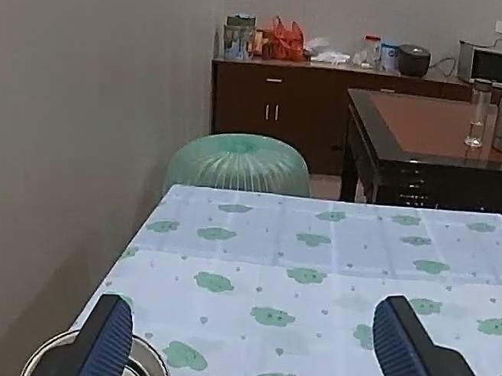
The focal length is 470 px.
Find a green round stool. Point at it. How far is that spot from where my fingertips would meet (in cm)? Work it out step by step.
Where the fingertips would meet: at (253, 310), depth ≈ 12.9 cm
Green round stool: at (259, 163), depth ≈ 170.1 cm
Ahead = object depth - fingertip depth = 170.1 - 12.9 = 157.2 cm
Right of the fingertips ≈ 3.6 cm
Down from the fingertips ≈ -10.2 cm
Distance = sqrt(ahead^2 + right^2 + down^2) = sqrt(157.2^2 + 3.6^2 + (-10.2)^2) = 157.6 cm
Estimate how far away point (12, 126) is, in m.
0.847
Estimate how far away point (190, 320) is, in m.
0.663
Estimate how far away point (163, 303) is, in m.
0.696
